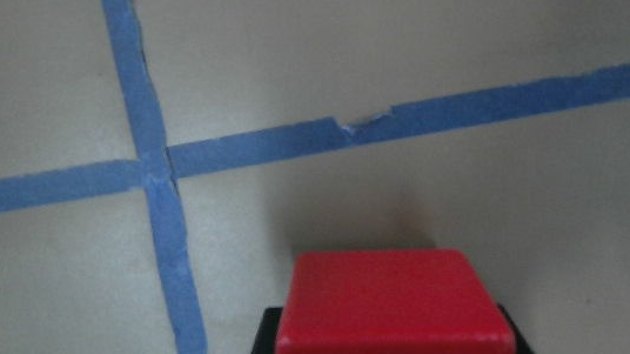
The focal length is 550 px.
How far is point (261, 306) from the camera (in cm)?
16.8
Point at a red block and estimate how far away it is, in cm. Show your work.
Position in the image: (390, 334)
Endpoints: (277, 334), (513, 334)
Size in pixels = 513 - 277 = 236 px
Real size: about 4.9 cm
Depth = focal length * real size / size in pixels = 550 * 4.9 / 236 = 11.4 cm
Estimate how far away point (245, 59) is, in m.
0.157
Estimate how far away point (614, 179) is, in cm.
16.0
